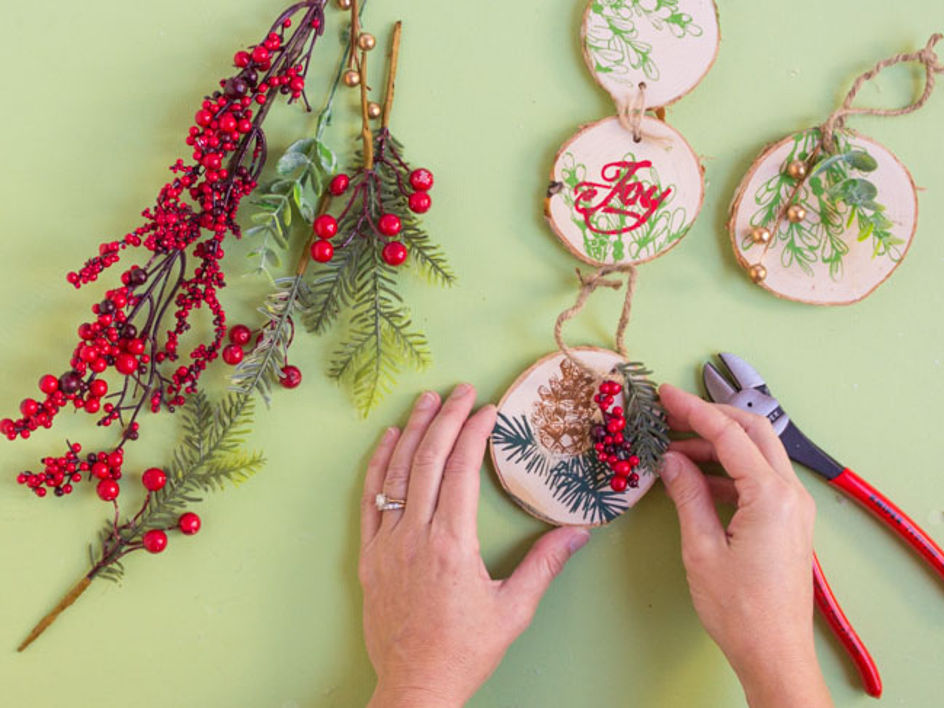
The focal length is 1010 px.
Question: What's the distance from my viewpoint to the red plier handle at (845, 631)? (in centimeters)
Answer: about 52.8cm

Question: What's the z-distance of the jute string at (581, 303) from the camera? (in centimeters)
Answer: about 52.7cm

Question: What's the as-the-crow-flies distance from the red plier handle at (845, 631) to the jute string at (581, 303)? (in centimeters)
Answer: about 22.0cm

